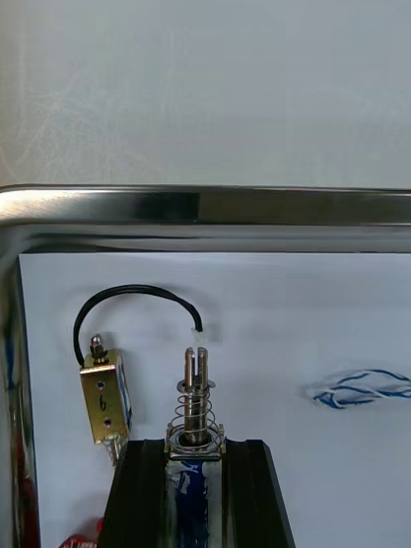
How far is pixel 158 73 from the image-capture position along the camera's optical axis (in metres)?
0.139

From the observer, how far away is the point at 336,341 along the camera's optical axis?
16.3cm

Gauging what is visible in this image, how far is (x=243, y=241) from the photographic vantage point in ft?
0.481

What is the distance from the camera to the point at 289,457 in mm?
169

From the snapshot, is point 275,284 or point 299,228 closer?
point 299,228

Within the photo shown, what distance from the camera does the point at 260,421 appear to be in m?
0.165

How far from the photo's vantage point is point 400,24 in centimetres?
14.8

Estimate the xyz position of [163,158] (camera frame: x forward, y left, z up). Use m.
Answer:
(0.144, 0.016, 0.043)

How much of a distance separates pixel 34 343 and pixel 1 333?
13mm

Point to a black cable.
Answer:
[136, 289]

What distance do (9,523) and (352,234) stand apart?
171 millimetres

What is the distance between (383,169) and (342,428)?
0.364 feet

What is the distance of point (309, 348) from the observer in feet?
0.532

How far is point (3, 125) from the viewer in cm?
13.6

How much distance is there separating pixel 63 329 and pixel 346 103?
14.0 centimetres

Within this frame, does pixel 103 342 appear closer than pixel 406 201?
No

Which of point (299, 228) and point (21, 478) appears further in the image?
point (21, 478)

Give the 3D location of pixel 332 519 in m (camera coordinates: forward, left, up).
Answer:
(0.178, -0.058, -0.112)
